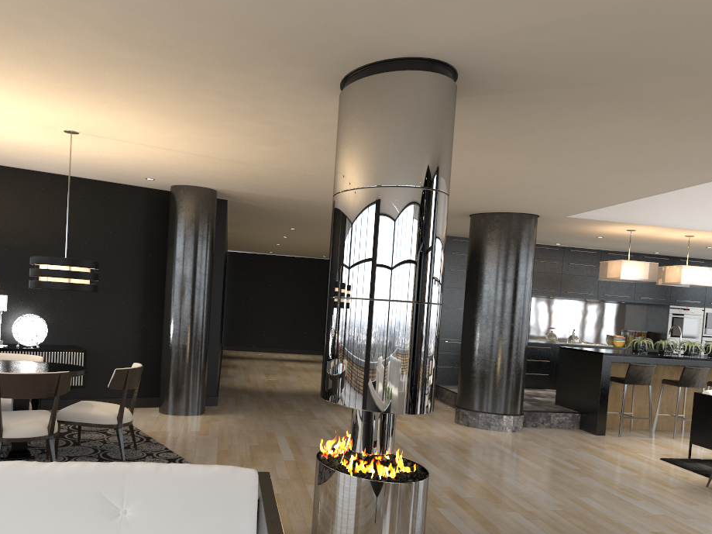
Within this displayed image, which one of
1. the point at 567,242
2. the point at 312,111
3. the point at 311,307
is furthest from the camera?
the point at 311,307

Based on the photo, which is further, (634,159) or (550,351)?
(550,351)

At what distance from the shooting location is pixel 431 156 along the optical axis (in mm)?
3623

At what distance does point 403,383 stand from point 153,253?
5.84m

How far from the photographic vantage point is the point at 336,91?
430 cm

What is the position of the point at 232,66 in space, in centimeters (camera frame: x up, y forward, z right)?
(111, 398, -69)

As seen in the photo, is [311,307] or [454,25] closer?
[454,25]

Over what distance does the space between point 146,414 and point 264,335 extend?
11.0 m

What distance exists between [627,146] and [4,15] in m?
4.03

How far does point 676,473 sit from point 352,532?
175 inches

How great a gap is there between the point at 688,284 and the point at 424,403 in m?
7.58

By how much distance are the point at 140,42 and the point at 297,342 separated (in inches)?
625

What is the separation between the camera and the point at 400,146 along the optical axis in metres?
3.62

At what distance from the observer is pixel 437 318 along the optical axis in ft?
12.1

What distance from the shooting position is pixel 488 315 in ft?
28.2

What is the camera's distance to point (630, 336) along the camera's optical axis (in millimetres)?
12716

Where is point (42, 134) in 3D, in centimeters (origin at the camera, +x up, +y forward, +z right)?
(113, 606, -269)

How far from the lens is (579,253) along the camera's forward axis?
1200 cm

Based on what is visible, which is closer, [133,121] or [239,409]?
[133,121]

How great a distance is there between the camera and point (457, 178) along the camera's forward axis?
670 cm

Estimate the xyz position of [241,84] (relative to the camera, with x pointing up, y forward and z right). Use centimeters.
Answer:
(109, 430, -69)

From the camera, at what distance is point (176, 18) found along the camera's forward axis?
338 cm

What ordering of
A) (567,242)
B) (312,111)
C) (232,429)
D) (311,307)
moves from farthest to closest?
(311,307) → (567,242) → (232,429) → (312,111)
